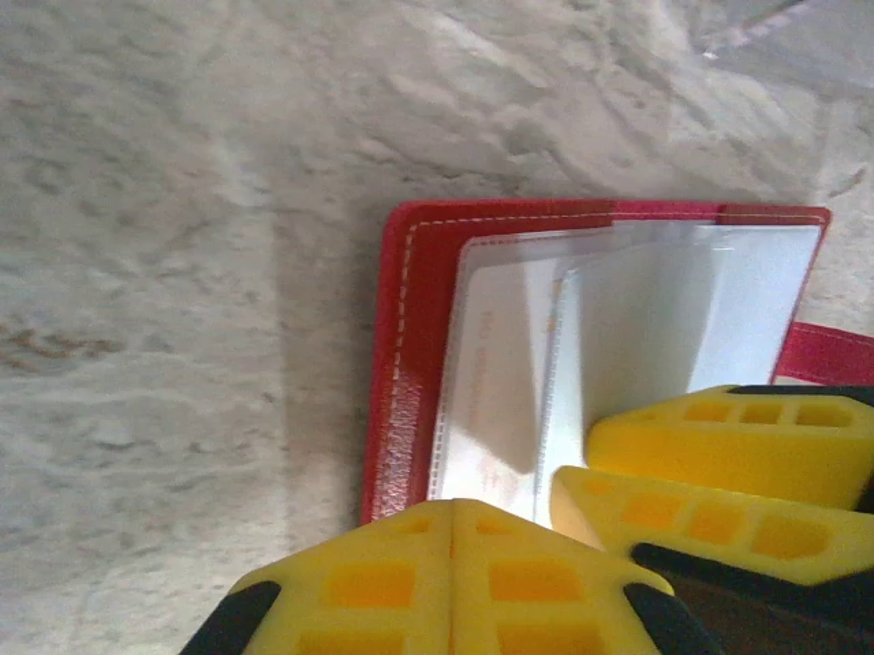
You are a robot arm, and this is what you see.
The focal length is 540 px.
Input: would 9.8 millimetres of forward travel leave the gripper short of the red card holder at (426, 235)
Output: Yes.
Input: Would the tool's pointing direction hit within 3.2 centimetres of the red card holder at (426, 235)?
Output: No.
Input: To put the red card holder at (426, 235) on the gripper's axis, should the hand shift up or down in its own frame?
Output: Up.
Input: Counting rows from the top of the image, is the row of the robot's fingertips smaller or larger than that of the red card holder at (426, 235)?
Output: Larger.
